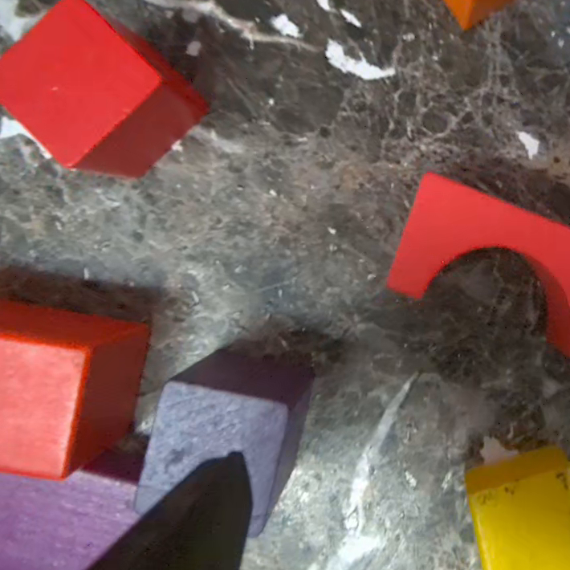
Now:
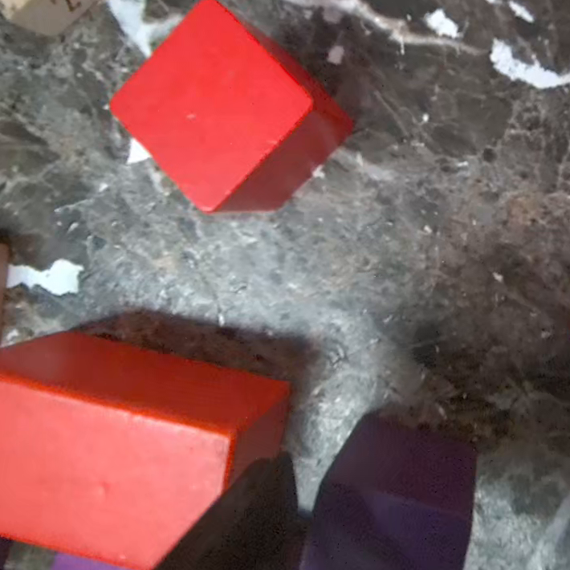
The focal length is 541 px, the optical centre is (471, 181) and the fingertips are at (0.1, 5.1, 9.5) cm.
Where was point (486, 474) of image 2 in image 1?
[322, 393]
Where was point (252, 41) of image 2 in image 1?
[111, 30]
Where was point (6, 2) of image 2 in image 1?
out of view
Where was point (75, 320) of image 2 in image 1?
out of view
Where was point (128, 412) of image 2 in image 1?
out of view
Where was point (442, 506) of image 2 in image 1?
[269, 401]
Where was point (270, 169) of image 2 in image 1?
[128, 137]
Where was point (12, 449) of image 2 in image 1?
out of view
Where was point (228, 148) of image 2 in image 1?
[86, 116]
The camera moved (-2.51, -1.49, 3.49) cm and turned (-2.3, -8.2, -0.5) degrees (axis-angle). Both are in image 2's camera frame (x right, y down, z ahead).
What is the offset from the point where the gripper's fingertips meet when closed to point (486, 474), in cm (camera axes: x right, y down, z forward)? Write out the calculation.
In image 1: (322, 393)
Lens distortion: small
Corrected for the turn = (322, 393) rotated by (2.3, 8.2, 0.5) degrees = (403, 362)
Disparity in y = 362 - 474 = -112 px
Pixels from centre = 362 - 181 = 181 px
Depth = (focal length · move down - pixels from centre · move ahead) / disparity = (541 · (-1.49) - 181 · 3.49) / (-112) = (-806.09 - 631.69) / (-112) = -1437.78 / (-112) = 12.8 cm
Right of the camera ≈ 0.4 cm
Down from the camera ≈ 6.4 cm
From the fingertips = (right, down, depth) - fingertips = (0.4, 6.4, 12.8) - (0.1, 5.1, 9.5) = (0.3, 1.3, 3.3) cm
Between the fingers? no
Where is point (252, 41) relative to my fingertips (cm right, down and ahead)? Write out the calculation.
In image 1: (111, 30)
Lens distortion: small
Corrected for the turn = (111, 30) rotated by (2.3, 8.2, 0.5) degrees = (212, 17)
Disparity in x = 212 - 252 = -40 px
Pixels from centre = 212 - 471 = -259 px
Depth = (focal length · move right - pixels from centre · move ahead) / disparity = (541 · (-2.51) - (-259) · 3.49) / (-40) = (-1357.91 - (-903.91)) / (-40) = -454 / (-40) = 11.3 cm
Right of the camera = (x - centre x) · depth / focal length = (252 - 471) · 11.3 / 541 = -4.6 cm
Down from the camera = (y - centre y) · depth / focal length = (41 - 181) · 11.3 / 541 = -2.9 cm
From the fingertips = (right, down, depth) - fingertips = (-4.6, -2.9, 11.3) - (0.1, 5.1, 9.5) = (-4.7, -8.0, 1.8) cm
Between the fingers? no
